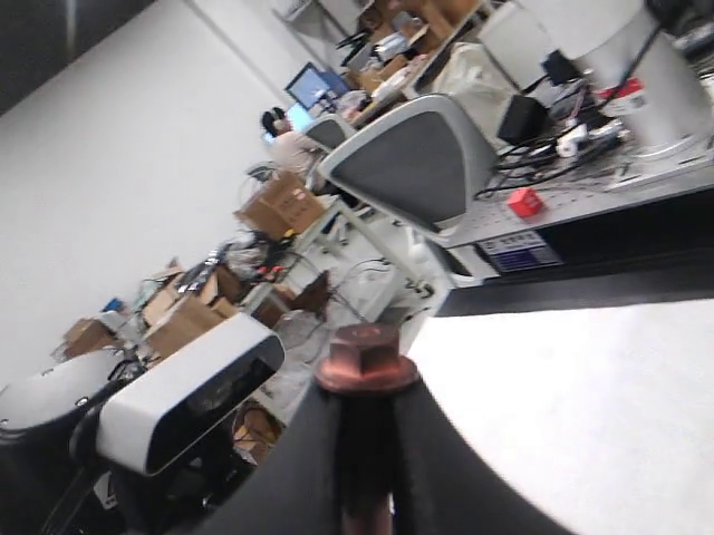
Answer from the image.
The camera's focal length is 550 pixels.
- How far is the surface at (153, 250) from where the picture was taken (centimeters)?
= 350.8
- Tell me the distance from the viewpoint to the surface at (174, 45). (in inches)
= 144.3
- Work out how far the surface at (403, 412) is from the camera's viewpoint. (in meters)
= 0.097
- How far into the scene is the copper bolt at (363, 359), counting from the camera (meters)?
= 0.100
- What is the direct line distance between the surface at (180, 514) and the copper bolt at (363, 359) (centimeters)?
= 18.7
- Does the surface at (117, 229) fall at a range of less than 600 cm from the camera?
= Yes.
